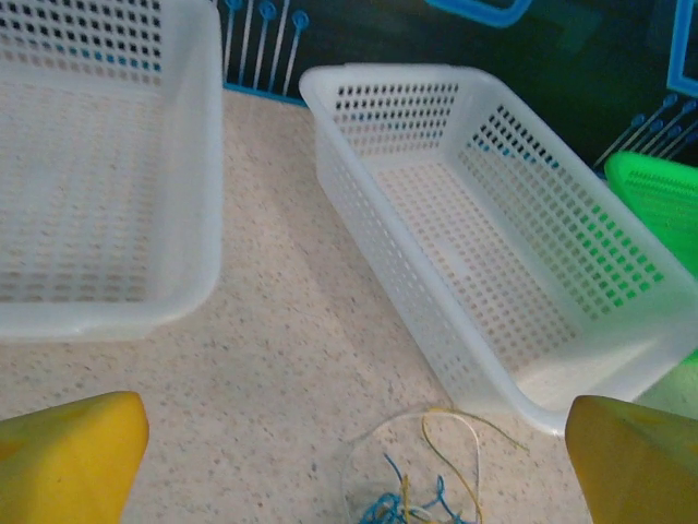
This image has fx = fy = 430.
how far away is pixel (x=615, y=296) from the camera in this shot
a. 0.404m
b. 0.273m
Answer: a.
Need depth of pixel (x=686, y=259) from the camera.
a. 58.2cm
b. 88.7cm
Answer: a.
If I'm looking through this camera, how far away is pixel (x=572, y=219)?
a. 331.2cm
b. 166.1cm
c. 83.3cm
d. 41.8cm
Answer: d.
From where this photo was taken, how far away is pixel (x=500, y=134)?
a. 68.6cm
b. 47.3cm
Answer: b.
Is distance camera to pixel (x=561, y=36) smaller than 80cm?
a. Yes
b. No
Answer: a.
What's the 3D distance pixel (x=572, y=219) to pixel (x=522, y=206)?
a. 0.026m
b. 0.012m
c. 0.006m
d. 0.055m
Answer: d.
